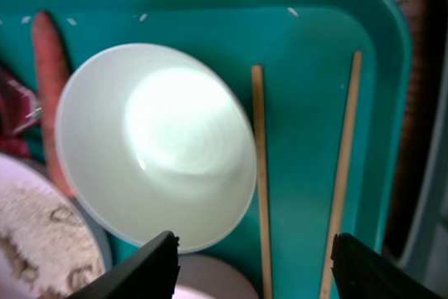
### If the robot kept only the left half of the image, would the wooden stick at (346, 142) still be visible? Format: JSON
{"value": "no"}

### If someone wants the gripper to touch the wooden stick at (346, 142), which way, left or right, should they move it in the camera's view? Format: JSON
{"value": "right"}

